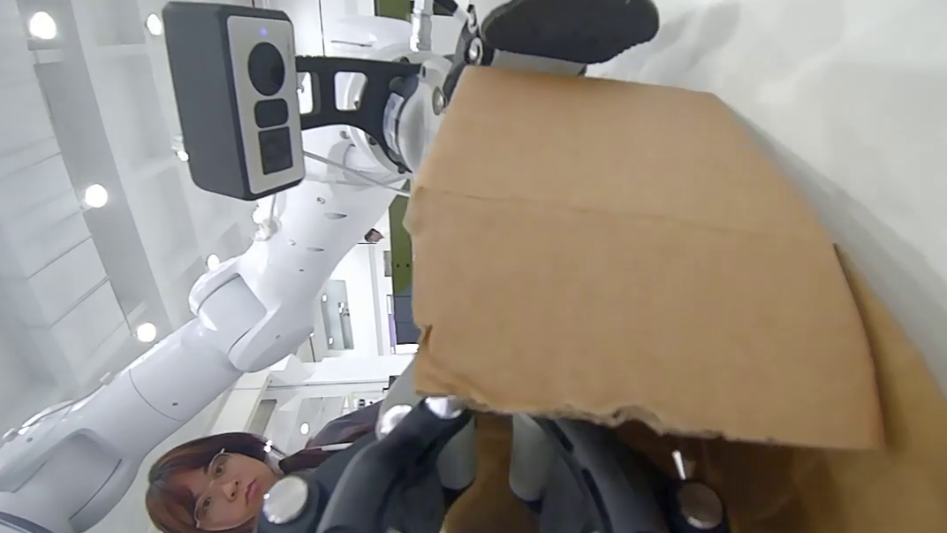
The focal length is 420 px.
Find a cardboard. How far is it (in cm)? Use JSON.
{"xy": [612, 252], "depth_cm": 7.1}
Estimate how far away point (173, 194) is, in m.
4.985
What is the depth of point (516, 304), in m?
0.065
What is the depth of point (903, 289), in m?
0.073
